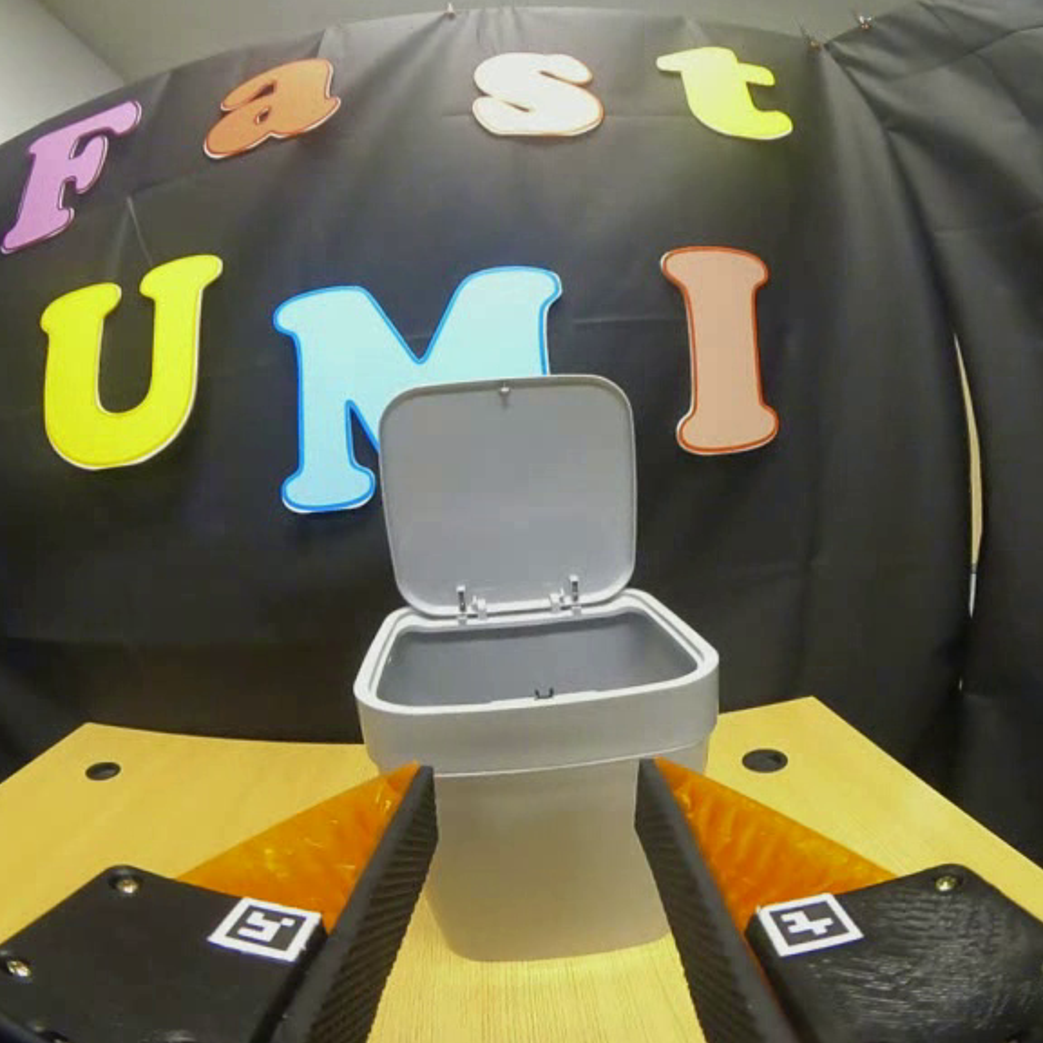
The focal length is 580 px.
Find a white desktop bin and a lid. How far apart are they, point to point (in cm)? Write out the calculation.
White desktop bin: at (533, 681), depth: about 45.9 cm
Lid: at (507, 449), depth: about 42.1 cm
Offset in the image plane: about 21.0 cm
Depth offset = 45.9 - 42.1 = 3.8 cm
Distance = sqrt(offset in the image plane^2 + depth offset^2) = sqrt(21.0^2 + 3.8^2) = 21.3 cm
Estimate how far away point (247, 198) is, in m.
0.58
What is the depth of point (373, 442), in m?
0.63
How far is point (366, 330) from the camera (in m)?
0.61
